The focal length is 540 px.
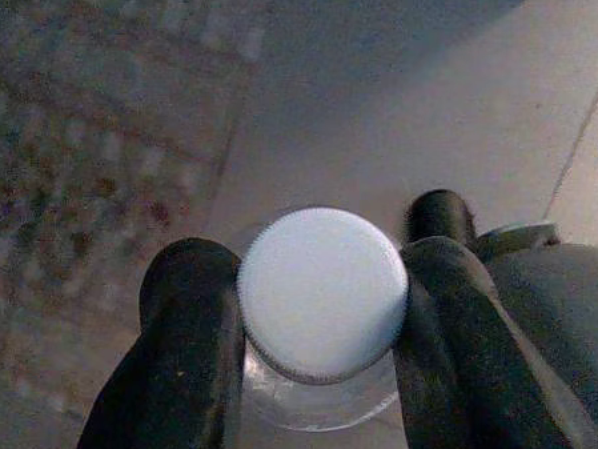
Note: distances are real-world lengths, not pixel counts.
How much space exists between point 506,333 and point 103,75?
0.639m

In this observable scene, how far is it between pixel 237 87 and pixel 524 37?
308 millimetres

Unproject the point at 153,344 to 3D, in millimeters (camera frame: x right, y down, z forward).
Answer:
(-19, 15, 69)

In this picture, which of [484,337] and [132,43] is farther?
[132,43]

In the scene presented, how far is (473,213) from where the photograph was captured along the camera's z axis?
0.596 meters

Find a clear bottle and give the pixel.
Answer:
(317,395)

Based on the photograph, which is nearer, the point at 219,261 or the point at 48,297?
the point at 219,261

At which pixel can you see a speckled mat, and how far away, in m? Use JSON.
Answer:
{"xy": [48, 148], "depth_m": 0.640}

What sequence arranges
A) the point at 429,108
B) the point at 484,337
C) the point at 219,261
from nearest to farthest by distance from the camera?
the point at 484,337, the point at 219,261, the point at 429,108

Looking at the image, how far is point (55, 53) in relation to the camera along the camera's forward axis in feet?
2.057

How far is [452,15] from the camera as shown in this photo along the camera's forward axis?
57.6 centimetres

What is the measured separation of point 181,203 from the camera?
630 mm

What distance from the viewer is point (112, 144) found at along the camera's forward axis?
2.071 feet

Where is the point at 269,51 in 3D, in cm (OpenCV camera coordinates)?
(-3.3, -19.2, 60.1)

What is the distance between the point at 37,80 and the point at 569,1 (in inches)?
23.36

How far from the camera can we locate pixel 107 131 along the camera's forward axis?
0.630m

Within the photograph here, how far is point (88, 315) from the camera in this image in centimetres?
65.9

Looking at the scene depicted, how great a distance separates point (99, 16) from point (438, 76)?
388 millimetres

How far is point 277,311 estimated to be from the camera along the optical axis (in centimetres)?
8.5
